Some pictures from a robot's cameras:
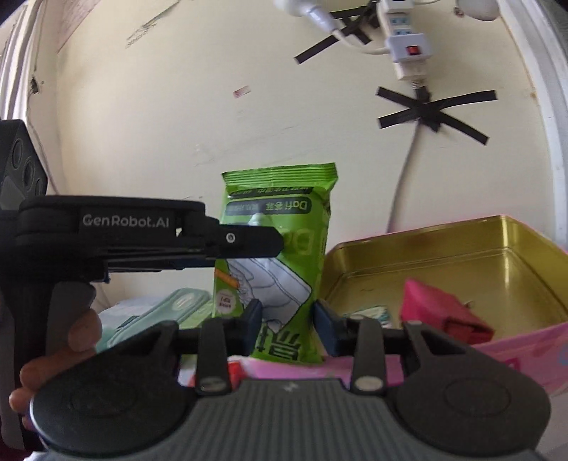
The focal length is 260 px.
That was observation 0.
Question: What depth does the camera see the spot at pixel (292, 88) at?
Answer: Roughly 0.413 metres.

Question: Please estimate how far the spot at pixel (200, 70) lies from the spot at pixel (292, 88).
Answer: Approximately 0.215 metres.

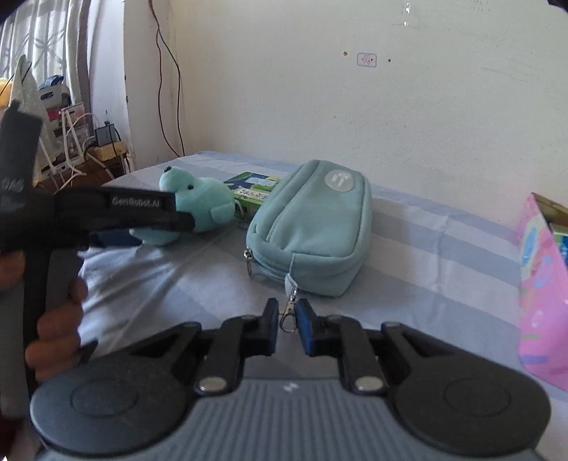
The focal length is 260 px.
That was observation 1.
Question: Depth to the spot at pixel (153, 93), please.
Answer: Estimated at 0.593 metres.

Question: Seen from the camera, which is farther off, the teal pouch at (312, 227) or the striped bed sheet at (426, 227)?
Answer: The striped bed sheet is the farther one.

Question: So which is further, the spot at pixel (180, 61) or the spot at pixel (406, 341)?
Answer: The spot at pixel (180, 61) is further.

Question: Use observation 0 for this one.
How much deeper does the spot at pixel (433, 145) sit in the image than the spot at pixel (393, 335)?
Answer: The spot at pixel (433, 145) is 0.287 metres farther back.

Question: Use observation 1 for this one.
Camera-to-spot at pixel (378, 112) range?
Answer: Depth: 0.382 metres.

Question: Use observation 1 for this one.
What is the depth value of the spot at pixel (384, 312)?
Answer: Estimated at 0.186 metres.

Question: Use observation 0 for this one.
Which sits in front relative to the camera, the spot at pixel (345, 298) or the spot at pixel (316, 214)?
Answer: The spot at pixel (316, 214) is closer.

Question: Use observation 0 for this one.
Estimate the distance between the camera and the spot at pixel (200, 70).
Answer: It's roughly 0.445 metres from the lens.

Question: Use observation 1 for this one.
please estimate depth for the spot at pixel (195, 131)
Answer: 0.659 metres.

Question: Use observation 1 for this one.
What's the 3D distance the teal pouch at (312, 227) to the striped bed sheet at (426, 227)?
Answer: They're about 0.173 metres apart.

